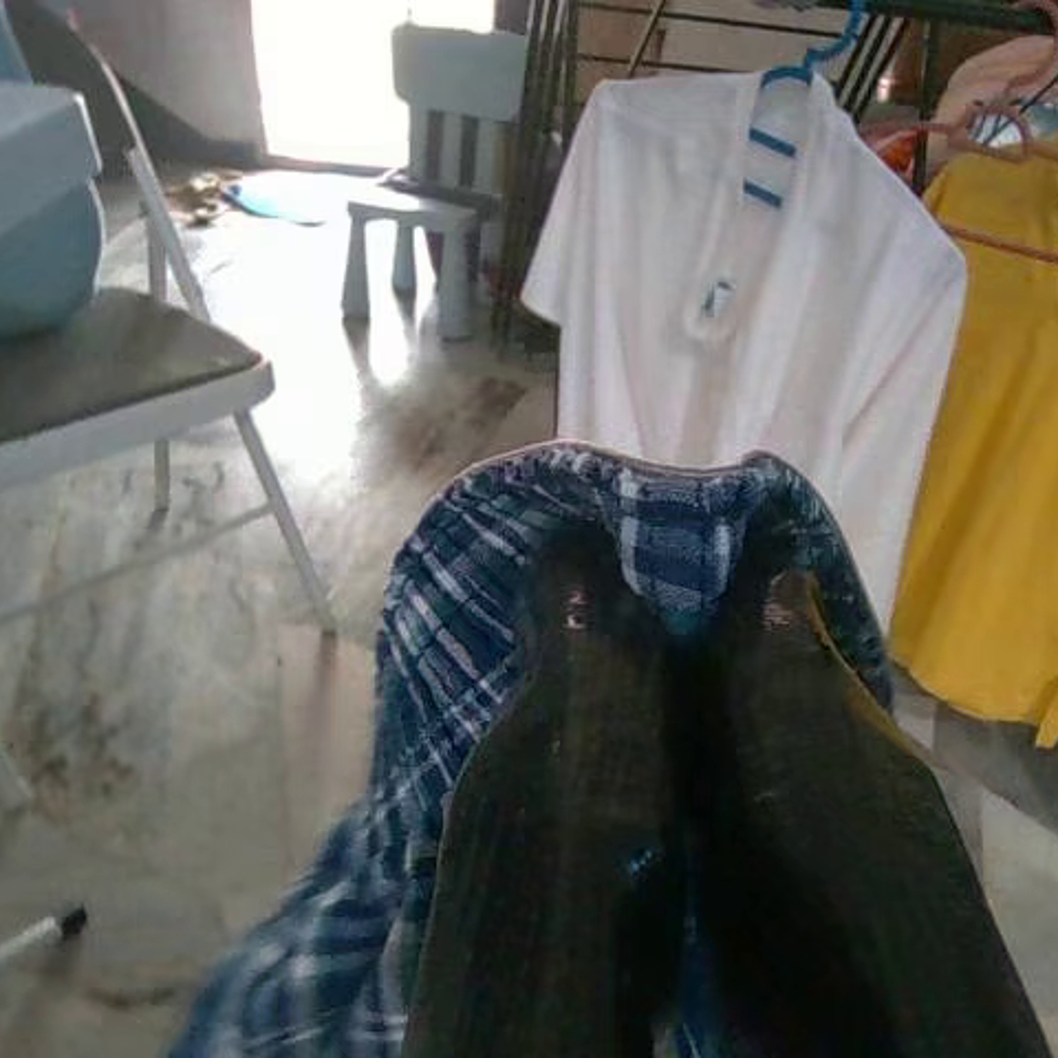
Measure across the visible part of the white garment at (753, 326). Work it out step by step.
Real span ≈ 41.5 cm
Endpoints: (530, 274), (944, 372)
Span in the image = √((944 − 530)² + (372 − 274)²) = 425 px
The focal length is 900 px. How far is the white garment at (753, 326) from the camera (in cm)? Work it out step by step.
Distance = focal length × real span ÷ span in the image = 900 × 41.5 ÷ 425 = 87.9 cm
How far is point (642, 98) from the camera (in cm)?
79.8
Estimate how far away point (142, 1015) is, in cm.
80.0
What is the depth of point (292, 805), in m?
0.965
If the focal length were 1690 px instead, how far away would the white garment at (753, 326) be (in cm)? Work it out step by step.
Distance = focal length × real span ÷ span in the image = 1690 × 41.5 ÷ 425 = 165.0 cm
